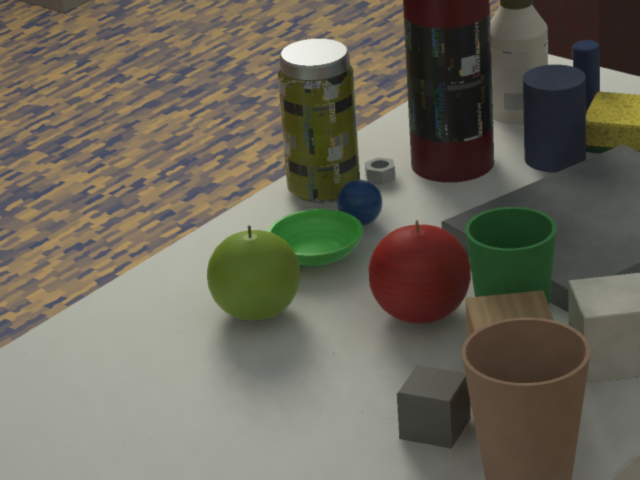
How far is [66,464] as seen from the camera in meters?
1.536

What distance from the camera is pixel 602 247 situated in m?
1.722

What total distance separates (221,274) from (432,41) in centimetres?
31.1

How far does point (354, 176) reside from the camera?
186.9 centimetres

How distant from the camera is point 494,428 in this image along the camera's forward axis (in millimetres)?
1433

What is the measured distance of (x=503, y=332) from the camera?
4.841 ft

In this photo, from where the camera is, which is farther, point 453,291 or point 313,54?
point 313,54

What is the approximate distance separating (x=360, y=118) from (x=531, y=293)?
2404 millimetres

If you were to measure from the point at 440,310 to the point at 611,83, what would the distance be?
49.2cm

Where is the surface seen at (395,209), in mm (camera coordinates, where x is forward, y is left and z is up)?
(1851, -66, 27)

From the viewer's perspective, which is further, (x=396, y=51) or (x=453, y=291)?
(x=396, y=51)

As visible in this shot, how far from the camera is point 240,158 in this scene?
384.0 centimetres

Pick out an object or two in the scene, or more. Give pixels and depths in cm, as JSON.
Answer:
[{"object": "bowl", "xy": [319, 235], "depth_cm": 180.7}, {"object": "nut", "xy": [380, 171], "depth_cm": 188.8}]

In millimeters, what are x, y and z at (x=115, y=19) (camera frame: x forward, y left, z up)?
(4463, 434, 468)

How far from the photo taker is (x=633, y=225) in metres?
1.751

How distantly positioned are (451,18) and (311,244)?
23.0cm

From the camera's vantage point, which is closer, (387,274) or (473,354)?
(473,354)

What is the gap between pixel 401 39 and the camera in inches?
168.09
